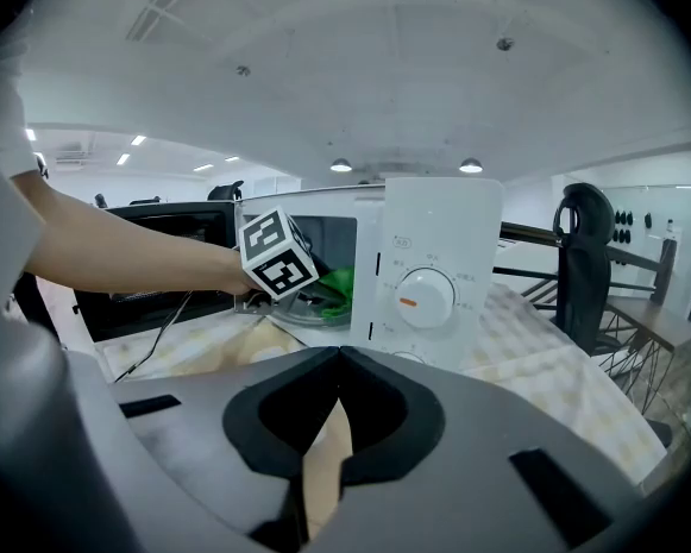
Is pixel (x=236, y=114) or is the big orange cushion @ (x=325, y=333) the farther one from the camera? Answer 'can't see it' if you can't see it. can't see it
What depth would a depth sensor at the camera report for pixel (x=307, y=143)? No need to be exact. I'd estimate 4.1 m.
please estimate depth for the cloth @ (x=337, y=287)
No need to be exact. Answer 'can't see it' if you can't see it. Approximately 0.3 m.
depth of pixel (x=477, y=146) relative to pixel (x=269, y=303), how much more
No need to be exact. 3.0 m more distance.
